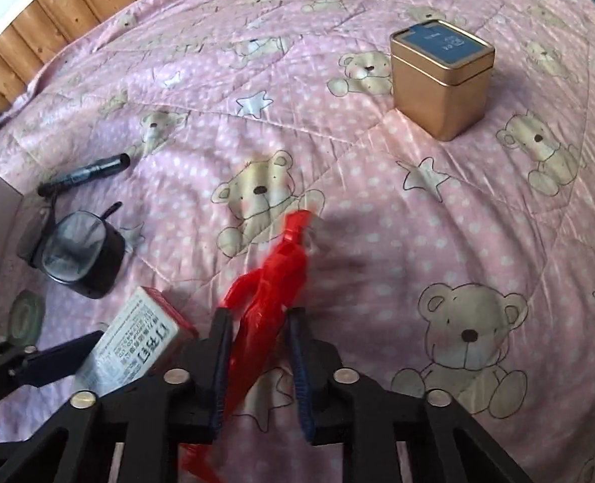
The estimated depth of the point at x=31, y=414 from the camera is 5.0in.
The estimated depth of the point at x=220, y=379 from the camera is 3.2in.
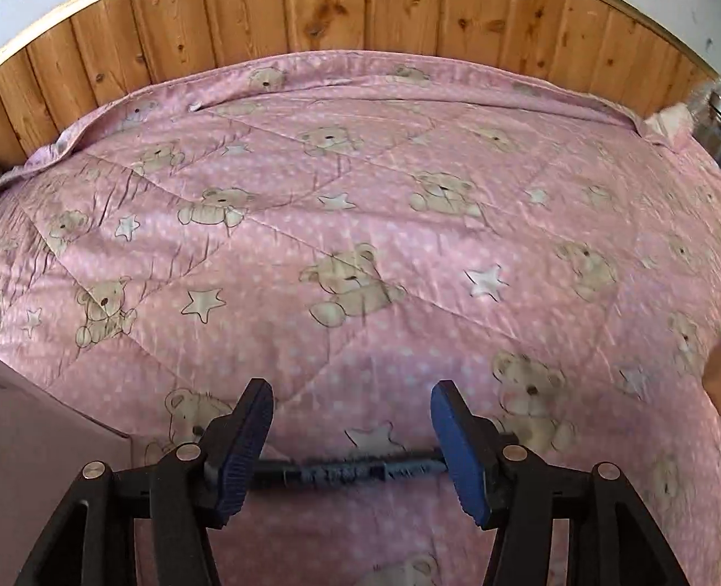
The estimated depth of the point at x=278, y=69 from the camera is 12.8in.
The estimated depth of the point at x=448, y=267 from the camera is 8.3in.
